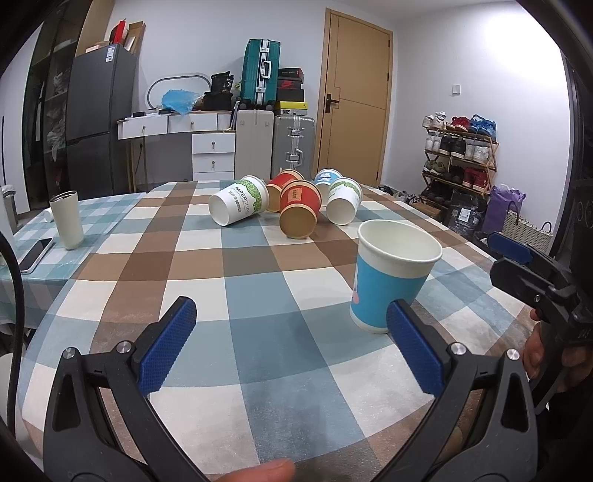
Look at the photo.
Which sits in front relative to the camera, the spot at column 160, row 252 or the spot at column 338, row 391?

The spot at column 338, row 391.

How far is the spot at column 338, row 391 located from the spot at column 382, row 229?

approx 139 mm

Depth to the spot at column 382, row 229, please.

The depth is 192 mm.

